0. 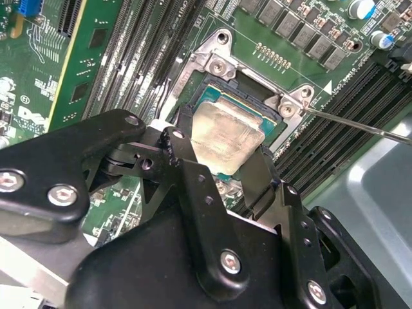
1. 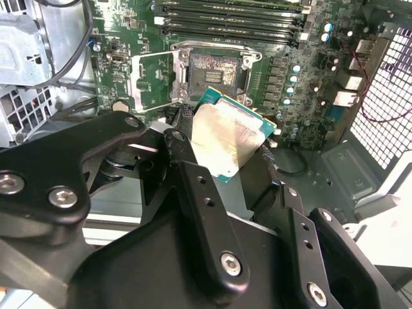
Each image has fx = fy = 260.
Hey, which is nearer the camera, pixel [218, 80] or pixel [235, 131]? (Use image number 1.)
pixel [235, 131]
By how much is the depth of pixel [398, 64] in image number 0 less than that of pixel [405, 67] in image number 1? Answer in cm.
9.6cm
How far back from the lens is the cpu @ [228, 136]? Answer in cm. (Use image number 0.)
14.6cm
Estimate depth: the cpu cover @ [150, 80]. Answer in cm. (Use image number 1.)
30.6cm
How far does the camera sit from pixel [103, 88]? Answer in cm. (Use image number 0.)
14.1cm
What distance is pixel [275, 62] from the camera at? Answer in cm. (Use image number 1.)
28.4cm
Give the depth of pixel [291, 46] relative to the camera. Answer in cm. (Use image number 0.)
13.0cm
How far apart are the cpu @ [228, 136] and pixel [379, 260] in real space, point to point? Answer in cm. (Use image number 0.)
10.3cm
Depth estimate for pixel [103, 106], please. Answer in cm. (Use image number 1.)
32.7cm
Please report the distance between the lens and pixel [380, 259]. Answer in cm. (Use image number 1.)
25.8cm
